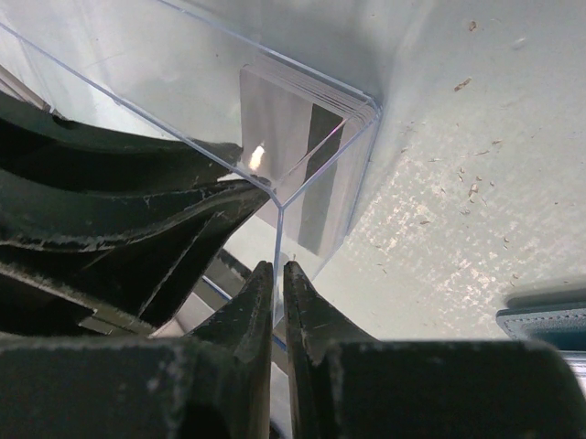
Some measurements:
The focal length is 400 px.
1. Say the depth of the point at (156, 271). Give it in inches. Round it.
6 inches
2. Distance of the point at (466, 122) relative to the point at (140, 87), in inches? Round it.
8 inches
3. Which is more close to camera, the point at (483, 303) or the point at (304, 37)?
the point at (304, 37)
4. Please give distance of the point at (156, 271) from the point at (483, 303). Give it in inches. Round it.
6 inches
